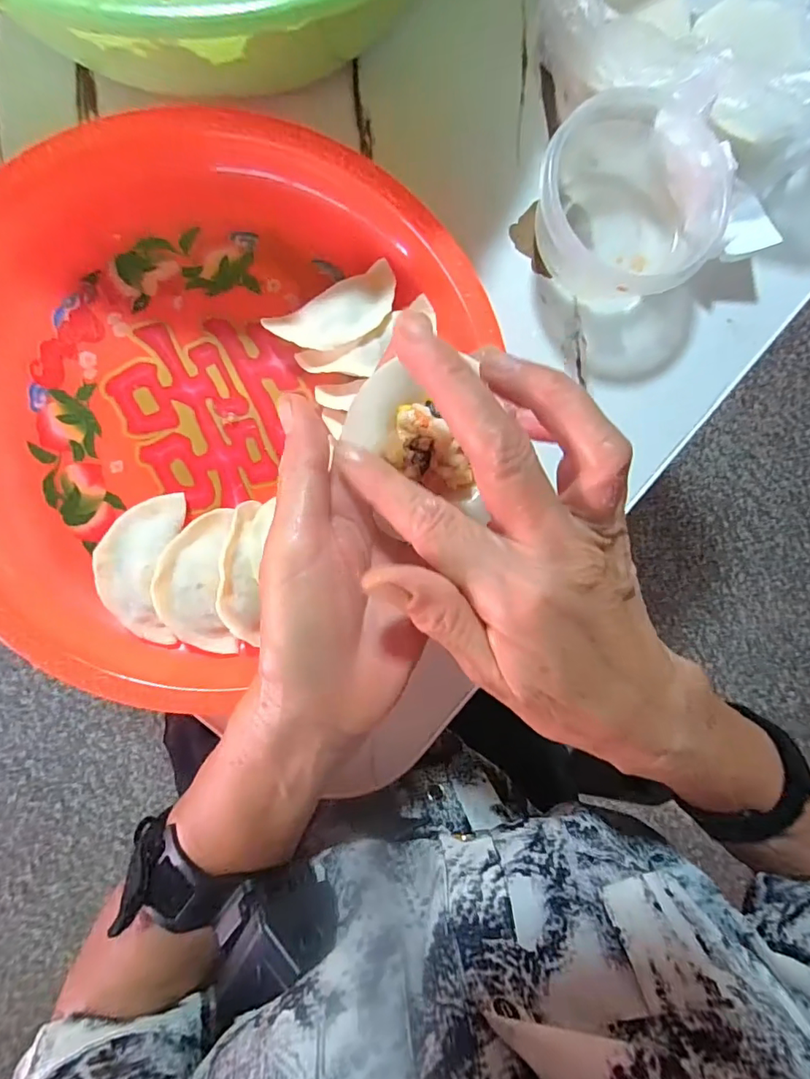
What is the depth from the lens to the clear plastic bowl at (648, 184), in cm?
28.6
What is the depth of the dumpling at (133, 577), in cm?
26.3
